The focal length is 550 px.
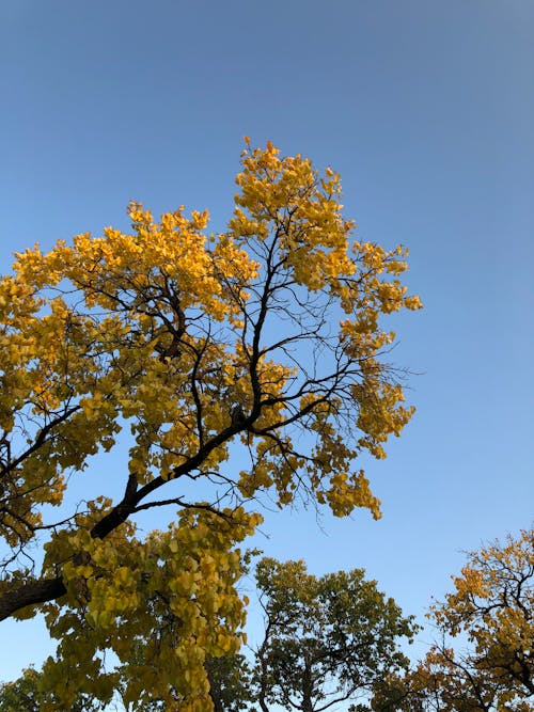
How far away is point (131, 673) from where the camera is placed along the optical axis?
17.7 ft

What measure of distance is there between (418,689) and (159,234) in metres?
19.1

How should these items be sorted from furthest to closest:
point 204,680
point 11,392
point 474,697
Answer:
1. point 474,697
2. point 11,392
3. point 204,680

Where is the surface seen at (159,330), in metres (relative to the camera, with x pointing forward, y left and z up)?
(9.68, 1.88, 0.45)

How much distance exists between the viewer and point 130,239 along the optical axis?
9.19 meters

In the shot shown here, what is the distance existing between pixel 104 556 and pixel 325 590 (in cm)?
1812

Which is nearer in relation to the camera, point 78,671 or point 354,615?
point 78,671

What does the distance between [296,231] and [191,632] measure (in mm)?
4520

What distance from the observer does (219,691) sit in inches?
851

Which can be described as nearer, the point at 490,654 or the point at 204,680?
the point at 204,680

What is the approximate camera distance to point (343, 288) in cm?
709

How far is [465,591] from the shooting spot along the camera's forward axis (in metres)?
17.4

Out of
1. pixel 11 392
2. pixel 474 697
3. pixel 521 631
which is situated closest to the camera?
pixel 11 392

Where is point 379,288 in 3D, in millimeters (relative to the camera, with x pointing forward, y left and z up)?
(8117, -1656, 989)

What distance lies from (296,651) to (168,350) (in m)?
17.0

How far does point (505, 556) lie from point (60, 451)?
49.9 ft

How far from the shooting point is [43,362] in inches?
353

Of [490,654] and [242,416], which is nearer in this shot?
[242,416]

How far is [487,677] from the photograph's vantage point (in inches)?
703

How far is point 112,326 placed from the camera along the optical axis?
25.1ft

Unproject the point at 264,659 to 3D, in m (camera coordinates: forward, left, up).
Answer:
(20.61, 0.10, -11.32)

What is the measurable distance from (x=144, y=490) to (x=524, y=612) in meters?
14.3

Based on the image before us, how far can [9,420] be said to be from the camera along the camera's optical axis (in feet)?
23.4
